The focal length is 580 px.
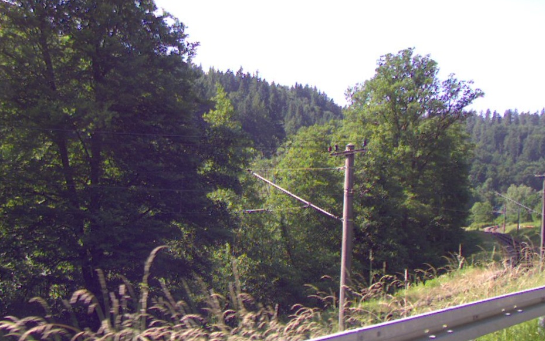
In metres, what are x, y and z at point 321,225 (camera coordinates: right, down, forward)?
(4.72, 5.30, 60.52)

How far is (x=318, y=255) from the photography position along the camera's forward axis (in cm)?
5404

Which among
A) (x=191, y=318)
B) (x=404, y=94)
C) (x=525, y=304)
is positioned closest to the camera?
(x=525, y=304)

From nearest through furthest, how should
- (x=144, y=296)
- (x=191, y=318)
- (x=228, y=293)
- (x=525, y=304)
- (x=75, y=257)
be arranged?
(x=525, y=304) → (x=75, y=257) → (x=144, y=296) → (x=191, y=318) → (x=228, y=293)

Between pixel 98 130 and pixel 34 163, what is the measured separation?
4165mm

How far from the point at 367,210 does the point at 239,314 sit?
30902 millimetres

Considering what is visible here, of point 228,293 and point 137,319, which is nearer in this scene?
point 137,319

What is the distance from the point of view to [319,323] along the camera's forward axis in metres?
32.7

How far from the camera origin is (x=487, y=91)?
83.1m

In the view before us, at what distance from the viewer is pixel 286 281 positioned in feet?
146

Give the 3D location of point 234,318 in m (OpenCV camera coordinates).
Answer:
(-2.80, 10.69, 43.36)

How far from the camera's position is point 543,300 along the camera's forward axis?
6.87 meters

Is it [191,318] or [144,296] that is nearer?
[144,296]

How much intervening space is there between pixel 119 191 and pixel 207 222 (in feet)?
21.8

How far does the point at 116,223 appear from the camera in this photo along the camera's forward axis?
28161 millimetres

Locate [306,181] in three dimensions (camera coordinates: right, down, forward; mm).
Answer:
(3239, 1087, 61026)

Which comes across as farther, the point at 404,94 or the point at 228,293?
the point at 404,94

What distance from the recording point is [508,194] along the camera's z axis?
5181 cm

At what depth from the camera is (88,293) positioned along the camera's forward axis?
27.1m

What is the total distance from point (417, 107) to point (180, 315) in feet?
189

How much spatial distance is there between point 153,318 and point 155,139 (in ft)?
29.2

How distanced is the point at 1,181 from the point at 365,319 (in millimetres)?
20580

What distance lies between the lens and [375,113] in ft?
276
